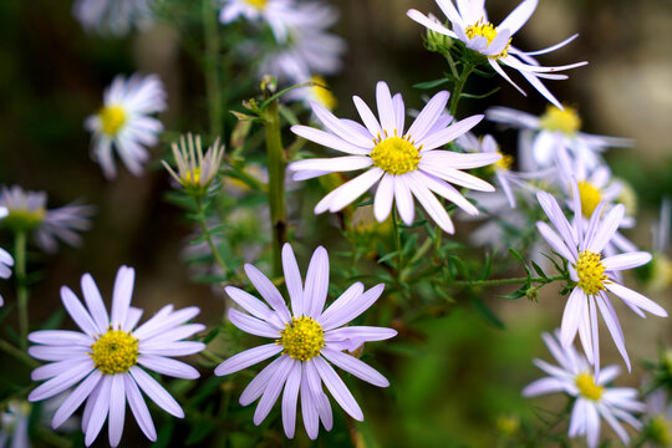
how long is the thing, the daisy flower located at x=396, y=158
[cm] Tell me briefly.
Probably 3 centimetres.
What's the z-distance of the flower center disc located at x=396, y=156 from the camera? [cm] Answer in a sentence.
The flower center disc located at x=396, y=156 sits about 13 centimetres away.
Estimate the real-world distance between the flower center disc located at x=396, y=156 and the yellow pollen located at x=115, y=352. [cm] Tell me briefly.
approx 6 centimetres
